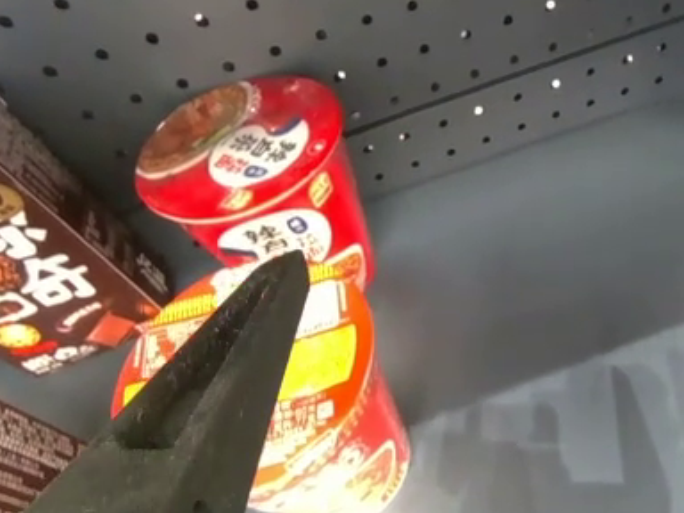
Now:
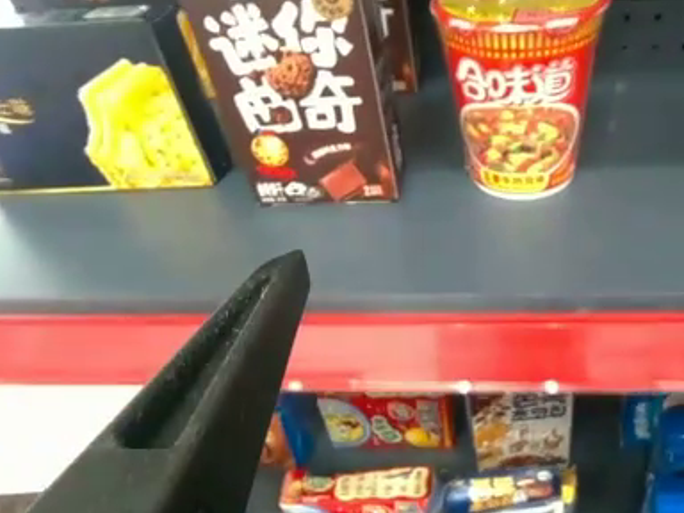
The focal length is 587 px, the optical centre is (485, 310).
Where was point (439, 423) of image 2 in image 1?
out of view
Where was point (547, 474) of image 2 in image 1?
out of view
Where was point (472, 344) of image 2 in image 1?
out of view
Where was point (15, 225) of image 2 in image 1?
out of view
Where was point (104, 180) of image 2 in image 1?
out of view
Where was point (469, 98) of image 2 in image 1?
hidden
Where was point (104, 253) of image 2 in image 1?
out of view
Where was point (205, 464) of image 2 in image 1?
on the gripper
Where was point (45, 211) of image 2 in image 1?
out of view
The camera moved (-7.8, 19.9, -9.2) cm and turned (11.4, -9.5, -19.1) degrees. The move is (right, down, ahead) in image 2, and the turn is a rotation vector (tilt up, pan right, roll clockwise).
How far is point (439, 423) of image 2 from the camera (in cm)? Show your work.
Match in image 1: out of view, so can't triangulate
Depth by eye ≈ 59.0 cm
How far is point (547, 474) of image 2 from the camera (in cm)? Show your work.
Match in image 1: out of view, so can't triangulate
Depth by eye ≈ 50.3 cm
